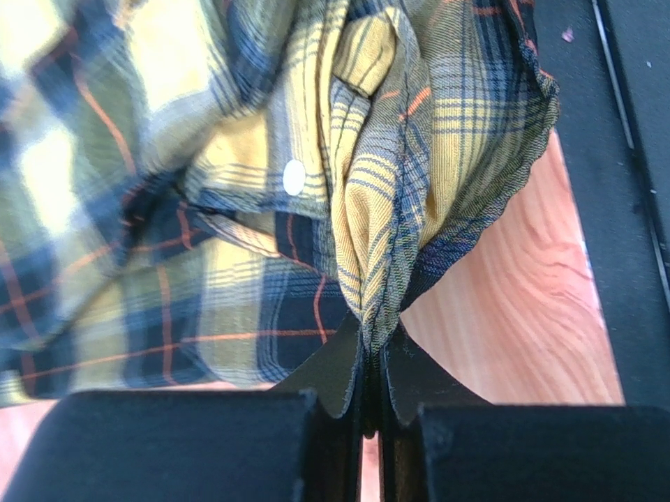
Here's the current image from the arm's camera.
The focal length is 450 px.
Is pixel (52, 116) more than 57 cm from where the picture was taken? no
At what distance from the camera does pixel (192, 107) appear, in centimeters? Estimated at 18.5 cm.
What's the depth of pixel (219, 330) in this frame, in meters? I'd say 0.247 m.
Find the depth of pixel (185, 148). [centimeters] 19.8 cm or so.
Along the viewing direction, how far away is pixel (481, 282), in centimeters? Close to 18.9 cm.
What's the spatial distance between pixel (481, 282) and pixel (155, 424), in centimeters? ~17.3 cm
